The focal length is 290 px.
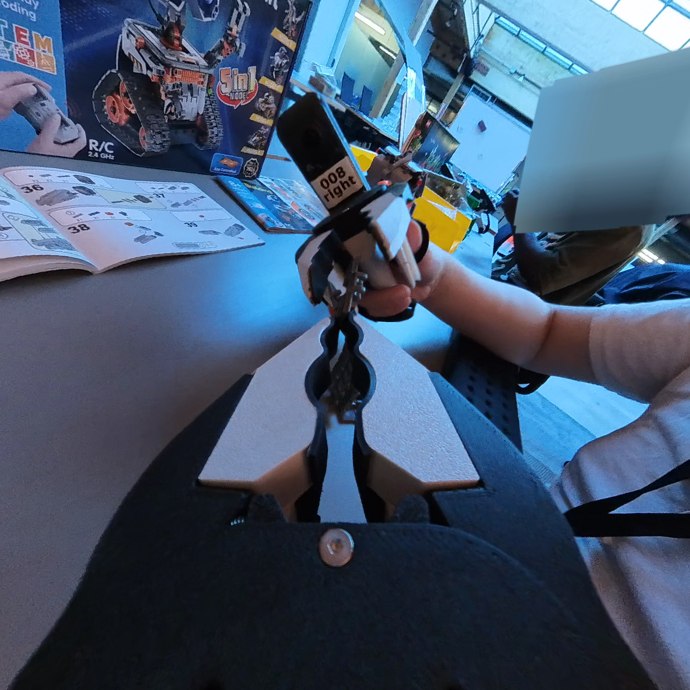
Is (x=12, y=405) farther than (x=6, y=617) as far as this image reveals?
Yes

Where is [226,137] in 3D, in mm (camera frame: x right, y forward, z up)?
(-159, 389, 279)

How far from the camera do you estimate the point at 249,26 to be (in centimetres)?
31.9

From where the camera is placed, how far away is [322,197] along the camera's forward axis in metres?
0.27

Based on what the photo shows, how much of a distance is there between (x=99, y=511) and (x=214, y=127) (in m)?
0.43

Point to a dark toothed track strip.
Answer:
[344,377]

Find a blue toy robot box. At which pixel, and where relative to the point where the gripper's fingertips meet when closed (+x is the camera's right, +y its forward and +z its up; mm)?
(156,82), offset (-189, 139, 250)

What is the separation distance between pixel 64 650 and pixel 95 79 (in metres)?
0.40

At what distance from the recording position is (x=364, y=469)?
76mm

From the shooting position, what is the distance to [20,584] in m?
0.10

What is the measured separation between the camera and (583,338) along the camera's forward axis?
364 millimetres

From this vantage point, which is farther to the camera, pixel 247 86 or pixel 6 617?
pixel 247 86

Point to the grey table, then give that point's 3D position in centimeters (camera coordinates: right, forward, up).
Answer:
[112,354], at (-14.0, 17.4, -0.6)

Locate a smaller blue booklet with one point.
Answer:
[276, 203]

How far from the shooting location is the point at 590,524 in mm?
251

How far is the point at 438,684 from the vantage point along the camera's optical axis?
3.7cm

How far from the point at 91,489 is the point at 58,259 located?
14.8cm

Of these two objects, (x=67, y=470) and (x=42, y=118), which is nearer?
(x=67, y=470)

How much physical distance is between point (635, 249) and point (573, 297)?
203 mm

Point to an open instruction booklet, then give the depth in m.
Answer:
(112, 216), 0.246 m

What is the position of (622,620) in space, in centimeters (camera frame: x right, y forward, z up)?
(19.3, 20.1, -19.1)

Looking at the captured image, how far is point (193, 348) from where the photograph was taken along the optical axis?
20.5 cm
